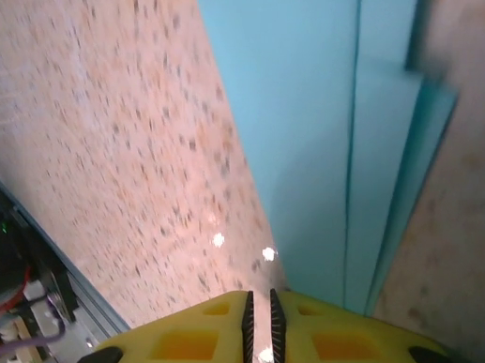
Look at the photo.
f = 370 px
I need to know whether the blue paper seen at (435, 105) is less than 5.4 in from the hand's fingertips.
Yes

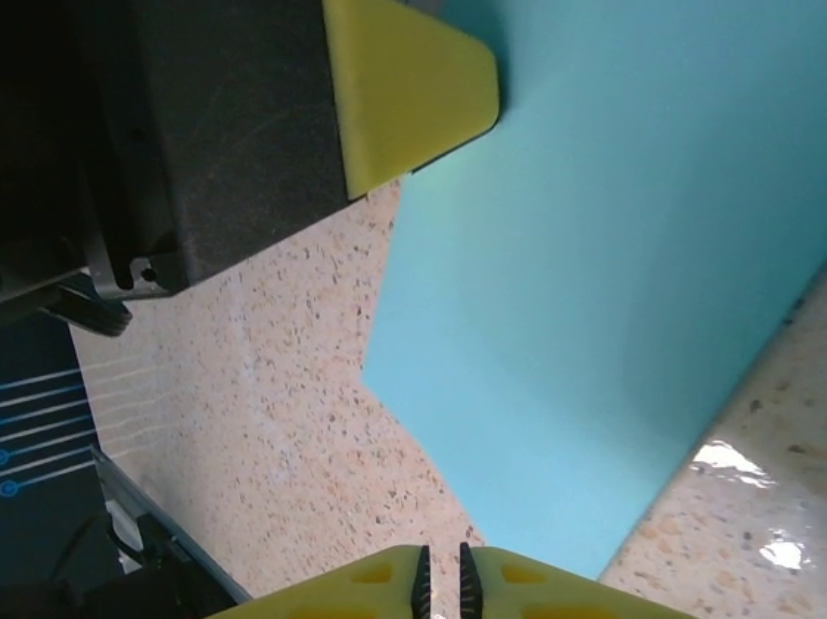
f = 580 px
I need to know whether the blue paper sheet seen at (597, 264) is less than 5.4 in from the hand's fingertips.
Yes

